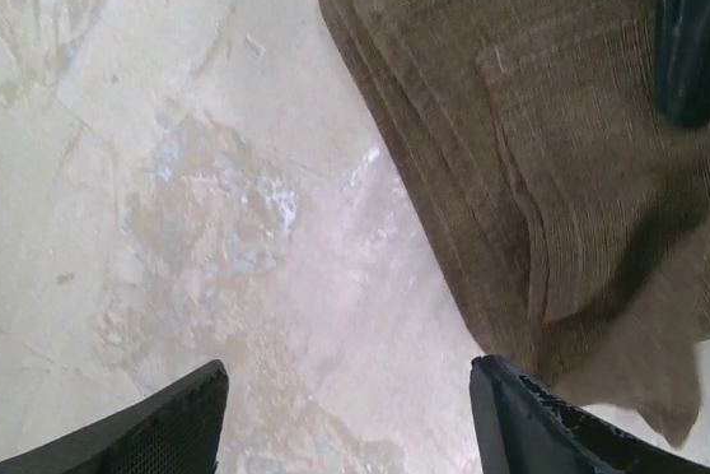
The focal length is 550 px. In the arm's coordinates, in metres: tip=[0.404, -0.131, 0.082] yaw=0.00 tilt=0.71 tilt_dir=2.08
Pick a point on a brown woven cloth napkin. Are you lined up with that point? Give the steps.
Brown woven cloth napkin: pixel (495, 55)
Where the gripper would land, going straight down: (433, 307)
Error right in the picture ≈ 0.023 m
Error up in the picture ≈ 0.086 m
Picture right, in the arm's axes = (cos(yaw), sin(yaw)) = (cos(0.00), sin(0.00)) = (1.000, 0.000)
Picture up, in the arm's axes = (-sin(yaw), cos(yaw)) = (0.000, 1.000)
Move = error right · picture right + error up · picture up = 0.023 · (1.000, 0.000) + 0.086 · (0.000, 1.000) = (0.023, 0.086) m
New position = tip + move = (0.404, -0.131) + (0.023, 0.086) = (0.427, -0.045) m
Distance to move = √(0.023² + 0.086²) = 0.089 m
Lined up (within 0.02 m)? 0.089 ≥ 0.02, so no
